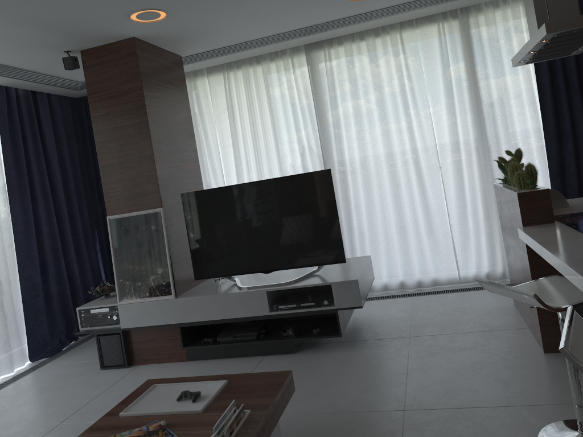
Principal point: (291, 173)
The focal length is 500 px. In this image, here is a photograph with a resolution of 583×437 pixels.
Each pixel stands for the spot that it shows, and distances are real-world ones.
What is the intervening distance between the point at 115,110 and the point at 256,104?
1.68m

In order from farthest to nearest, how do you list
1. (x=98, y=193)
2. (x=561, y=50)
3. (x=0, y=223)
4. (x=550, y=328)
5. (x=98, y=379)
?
(x=98, y=193) > (x=0, y=223) > (x=98, y=379) > (x=561, y=50) > (x=550, y=328)

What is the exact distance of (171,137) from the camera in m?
4.22

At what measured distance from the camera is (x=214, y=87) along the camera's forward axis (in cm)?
536

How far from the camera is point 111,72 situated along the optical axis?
13.0 feet

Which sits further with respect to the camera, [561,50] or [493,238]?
[493,238]

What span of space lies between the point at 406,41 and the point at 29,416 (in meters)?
4.30

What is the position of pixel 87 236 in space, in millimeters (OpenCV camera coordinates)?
(-2244, 697, 5529)

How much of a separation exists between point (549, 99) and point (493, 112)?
463 millimetres

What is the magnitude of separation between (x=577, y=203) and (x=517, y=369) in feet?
4.46

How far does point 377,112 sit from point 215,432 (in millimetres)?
3630

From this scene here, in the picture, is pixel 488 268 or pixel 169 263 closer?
pixel 169 263

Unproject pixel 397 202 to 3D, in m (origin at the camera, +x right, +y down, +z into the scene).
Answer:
(1.02, 0.28, 4.85)

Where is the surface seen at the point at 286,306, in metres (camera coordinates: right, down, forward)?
(-0.03, 0.96, 3.61)

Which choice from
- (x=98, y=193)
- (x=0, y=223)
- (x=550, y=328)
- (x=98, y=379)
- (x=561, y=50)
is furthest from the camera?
(x=98, y=193)

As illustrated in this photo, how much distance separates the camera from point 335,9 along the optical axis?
4068 millimetres

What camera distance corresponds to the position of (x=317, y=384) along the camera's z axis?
3.06 m

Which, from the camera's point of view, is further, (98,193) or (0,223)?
(98,193)

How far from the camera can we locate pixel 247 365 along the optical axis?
3.59 m

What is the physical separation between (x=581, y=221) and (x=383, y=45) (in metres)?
2.64

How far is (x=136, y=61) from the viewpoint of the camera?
3907mm

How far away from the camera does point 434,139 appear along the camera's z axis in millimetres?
4772

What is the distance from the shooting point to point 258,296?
3.66m
